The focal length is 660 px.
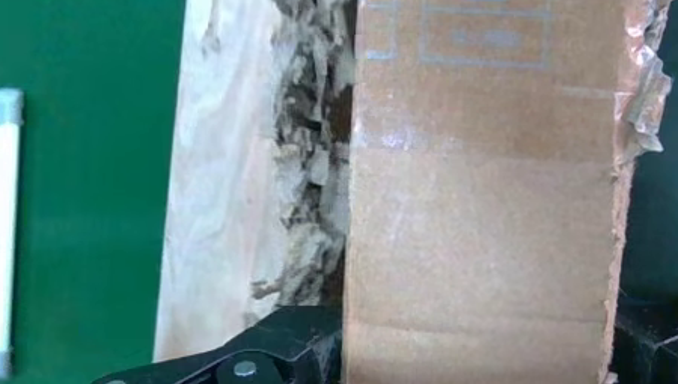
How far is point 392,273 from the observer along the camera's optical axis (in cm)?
12.6

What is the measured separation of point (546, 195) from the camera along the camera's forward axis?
0.393 feet

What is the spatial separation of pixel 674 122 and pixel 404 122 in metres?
0.245

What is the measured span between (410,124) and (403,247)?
0.077 ft

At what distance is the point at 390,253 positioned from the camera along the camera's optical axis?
0.414ft

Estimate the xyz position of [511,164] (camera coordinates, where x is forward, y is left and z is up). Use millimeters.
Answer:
(121, -32, 5)

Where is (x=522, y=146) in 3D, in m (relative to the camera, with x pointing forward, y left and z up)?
(0.120, -0.034, 0.008)

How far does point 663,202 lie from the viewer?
0.317 m

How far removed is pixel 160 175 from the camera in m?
0.408

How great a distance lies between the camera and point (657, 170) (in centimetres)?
31.7

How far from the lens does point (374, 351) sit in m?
0.128

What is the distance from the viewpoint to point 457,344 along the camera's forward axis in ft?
0.409

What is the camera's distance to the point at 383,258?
12.7 centimetres

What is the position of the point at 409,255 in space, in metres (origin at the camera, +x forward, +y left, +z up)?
(0.126, -0.014, -0.012)
